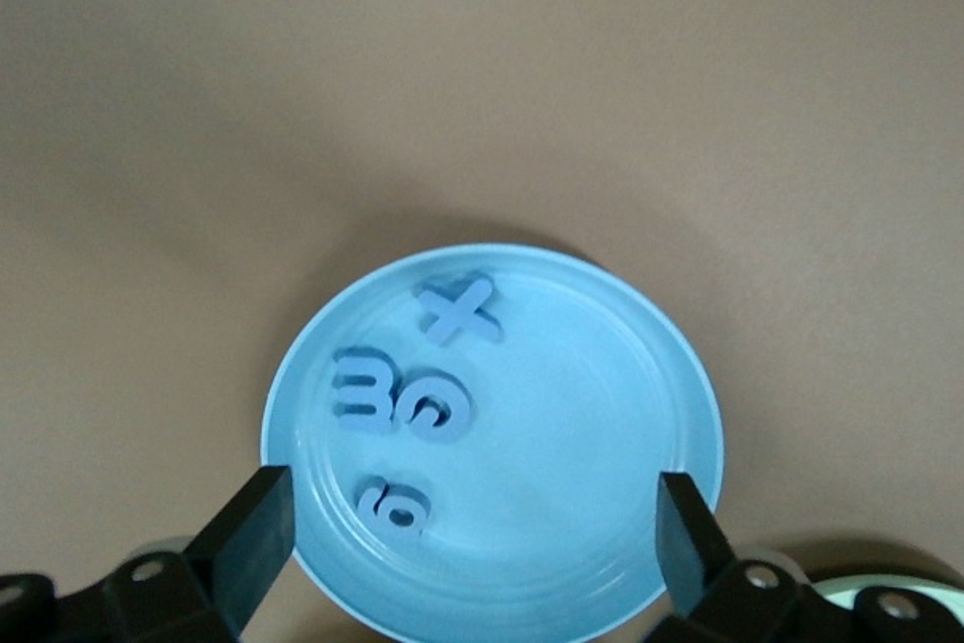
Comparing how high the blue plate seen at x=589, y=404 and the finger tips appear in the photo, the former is higher.
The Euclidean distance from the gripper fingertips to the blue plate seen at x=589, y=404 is 5 inches.
